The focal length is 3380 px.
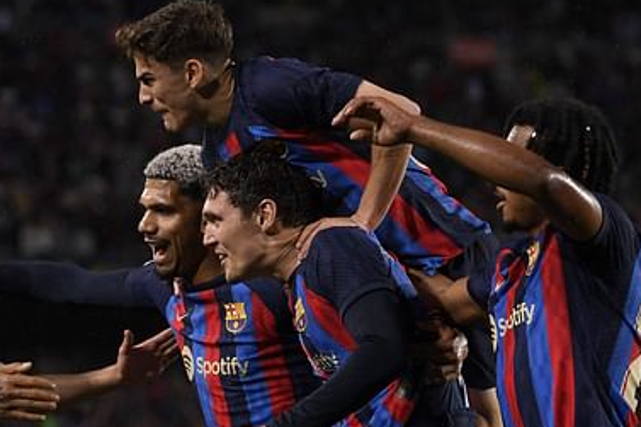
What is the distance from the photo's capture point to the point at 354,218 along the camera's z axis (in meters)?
11.9

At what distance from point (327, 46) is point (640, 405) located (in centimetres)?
1002

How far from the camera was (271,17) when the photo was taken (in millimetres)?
66500

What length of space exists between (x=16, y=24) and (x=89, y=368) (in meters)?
8.06

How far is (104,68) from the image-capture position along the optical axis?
62.8 meters

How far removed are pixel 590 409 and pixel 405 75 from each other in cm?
5494

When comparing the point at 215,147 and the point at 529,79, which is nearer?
the point at 215,147

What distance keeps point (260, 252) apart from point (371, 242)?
1.42ft

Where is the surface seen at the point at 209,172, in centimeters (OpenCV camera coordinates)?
(-41, -15, 1238)

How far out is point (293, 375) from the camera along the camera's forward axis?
11.7m

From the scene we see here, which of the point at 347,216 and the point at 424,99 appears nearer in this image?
the point at 347,216

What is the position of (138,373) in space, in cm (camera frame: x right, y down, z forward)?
(-72, 64, 1342)

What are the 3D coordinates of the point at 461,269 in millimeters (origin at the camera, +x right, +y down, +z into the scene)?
(517, 206, 12371)

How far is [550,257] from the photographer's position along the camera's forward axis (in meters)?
10.2

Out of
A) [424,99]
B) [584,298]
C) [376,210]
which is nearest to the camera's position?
[584,298]

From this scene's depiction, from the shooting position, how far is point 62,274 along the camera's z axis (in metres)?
14.1

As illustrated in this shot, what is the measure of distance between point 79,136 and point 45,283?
45.8 meters

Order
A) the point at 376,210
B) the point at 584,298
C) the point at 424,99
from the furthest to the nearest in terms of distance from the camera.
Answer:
1. the point at 424,99
2. the point at 376,210
3. the point at 584,298

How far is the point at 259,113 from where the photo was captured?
1278 centimetres

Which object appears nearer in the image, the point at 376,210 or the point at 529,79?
the point at 376,210

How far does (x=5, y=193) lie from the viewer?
57.2 meters

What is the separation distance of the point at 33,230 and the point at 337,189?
43346 millimetres

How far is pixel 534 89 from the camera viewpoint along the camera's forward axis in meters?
65.8
